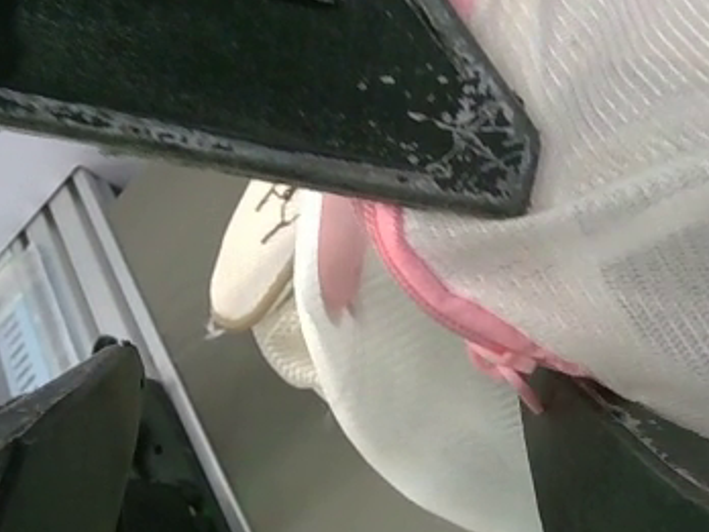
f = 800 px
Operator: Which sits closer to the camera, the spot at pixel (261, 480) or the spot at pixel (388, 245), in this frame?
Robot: the spot at pixel (388, 245)
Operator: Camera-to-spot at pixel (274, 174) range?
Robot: approx. 9.8 centimetres
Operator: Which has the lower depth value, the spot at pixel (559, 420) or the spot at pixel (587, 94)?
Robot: the spot at pixel (587, 94)
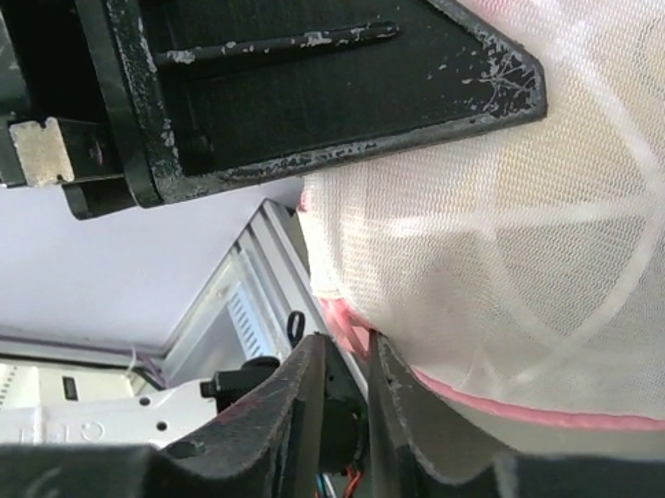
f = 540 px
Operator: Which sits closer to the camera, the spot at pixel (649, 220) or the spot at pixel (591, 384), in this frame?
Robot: the spot at pixel (649, 220)
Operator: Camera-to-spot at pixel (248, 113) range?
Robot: approx. 10.7 centimetres
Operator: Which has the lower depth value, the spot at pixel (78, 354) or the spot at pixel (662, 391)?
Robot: the spot at pixel (662, 391)
